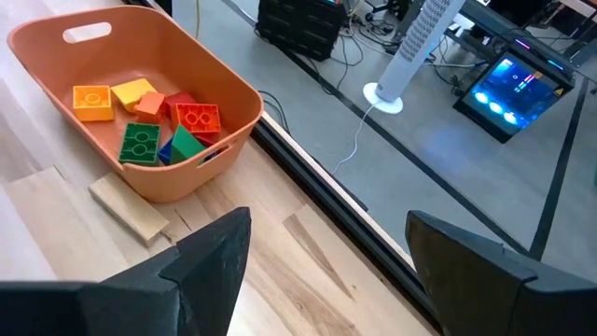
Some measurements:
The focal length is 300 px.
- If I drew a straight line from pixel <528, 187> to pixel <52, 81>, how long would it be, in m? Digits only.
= 2.42
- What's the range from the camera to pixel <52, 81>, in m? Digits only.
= 0.30
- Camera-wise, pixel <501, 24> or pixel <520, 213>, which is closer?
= pixel <520, 213>
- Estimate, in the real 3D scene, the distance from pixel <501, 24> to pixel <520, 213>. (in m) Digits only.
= 1.36
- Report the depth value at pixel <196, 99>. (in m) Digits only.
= 0.36
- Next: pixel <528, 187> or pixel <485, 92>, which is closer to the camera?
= pixel <528, 187>
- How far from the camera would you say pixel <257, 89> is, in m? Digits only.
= 1.75
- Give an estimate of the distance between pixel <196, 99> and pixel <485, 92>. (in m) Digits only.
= 2.50
